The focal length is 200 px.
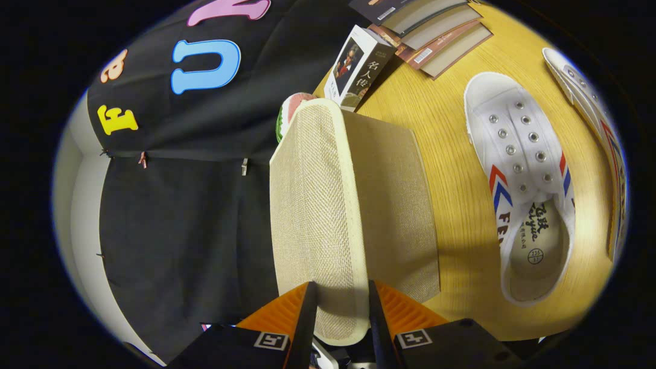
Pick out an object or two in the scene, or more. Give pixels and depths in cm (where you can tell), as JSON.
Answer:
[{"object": "wooden table", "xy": [453, 178], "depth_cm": 22.1}, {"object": "white canvas shoe", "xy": [524, 184]}, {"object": "storage box", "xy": [393, 208]}]

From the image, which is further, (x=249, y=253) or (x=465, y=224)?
(x=249, y=253)

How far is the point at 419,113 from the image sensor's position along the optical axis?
0.895 feet

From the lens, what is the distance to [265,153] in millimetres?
1148

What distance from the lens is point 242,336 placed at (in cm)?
5.5

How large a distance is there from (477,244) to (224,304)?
3.923 ft

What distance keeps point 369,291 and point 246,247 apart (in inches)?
40.24

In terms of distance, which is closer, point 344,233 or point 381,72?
point 344,233

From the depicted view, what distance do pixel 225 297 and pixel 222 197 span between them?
2.142 feet

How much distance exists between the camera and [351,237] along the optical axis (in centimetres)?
13.0

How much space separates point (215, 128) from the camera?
89.1 cm

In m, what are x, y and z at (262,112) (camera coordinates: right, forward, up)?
(-0.319, 0.864, 0.405)

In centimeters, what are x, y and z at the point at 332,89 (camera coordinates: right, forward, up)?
(0.7, 44.5, 27.5)

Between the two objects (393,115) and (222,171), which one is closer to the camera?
(393,115)

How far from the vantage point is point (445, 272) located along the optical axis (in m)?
0.21

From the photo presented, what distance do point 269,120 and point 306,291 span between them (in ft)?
3.16

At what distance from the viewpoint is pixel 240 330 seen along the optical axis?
5.9 centimetres

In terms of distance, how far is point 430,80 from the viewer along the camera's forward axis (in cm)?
24.2
